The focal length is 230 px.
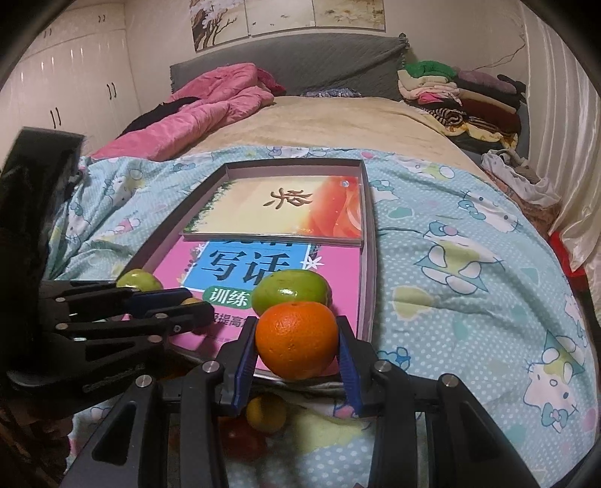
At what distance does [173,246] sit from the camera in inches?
9.77

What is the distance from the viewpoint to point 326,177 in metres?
0.307

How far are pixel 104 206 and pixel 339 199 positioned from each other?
42.9cm

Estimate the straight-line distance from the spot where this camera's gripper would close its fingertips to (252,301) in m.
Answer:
0.043

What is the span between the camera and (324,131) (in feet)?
1.796

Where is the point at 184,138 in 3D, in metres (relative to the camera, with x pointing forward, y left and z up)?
(0.565, 0.346, 0.380)

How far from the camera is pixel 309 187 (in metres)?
0.288

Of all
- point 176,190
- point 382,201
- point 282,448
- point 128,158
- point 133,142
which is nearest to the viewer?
point 282,448

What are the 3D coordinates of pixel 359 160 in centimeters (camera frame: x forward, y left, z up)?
(30.3, -8.9, 14.9)

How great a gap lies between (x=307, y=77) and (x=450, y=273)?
1.937 metres

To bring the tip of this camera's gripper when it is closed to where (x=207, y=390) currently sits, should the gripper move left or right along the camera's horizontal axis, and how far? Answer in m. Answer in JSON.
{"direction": "left", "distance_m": 0.030}

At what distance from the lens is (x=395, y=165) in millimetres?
340

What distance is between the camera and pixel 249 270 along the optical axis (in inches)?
8.13

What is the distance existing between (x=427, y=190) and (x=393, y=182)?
54 millimetres

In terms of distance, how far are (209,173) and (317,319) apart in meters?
0.387

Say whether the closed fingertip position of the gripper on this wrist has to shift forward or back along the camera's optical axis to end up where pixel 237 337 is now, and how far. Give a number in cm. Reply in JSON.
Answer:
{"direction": "forward", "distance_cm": 2.9}

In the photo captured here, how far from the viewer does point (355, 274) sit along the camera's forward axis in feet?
0.624

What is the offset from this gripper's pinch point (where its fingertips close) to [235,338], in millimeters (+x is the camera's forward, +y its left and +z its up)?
(29, 47, -19)

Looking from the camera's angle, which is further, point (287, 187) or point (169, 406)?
point (287, 187)

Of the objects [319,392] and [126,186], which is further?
[126,186]

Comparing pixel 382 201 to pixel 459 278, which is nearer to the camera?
pixel 459 278

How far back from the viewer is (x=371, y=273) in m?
0.158

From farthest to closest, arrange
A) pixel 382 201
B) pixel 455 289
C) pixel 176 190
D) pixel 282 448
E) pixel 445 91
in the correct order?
pixel 445 91
pixel 176 190
pixel 382 201
pixel 455 289
pixel 282 448

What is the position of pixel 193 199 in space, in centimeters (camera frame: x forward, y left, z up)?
(28.3, 14.3, 8.6)

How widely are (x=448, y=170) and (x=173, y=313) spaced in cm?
45.3

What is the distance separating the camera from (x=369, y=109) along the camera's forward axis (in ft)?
2.717

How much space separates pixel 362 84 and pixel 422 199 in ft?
5.696
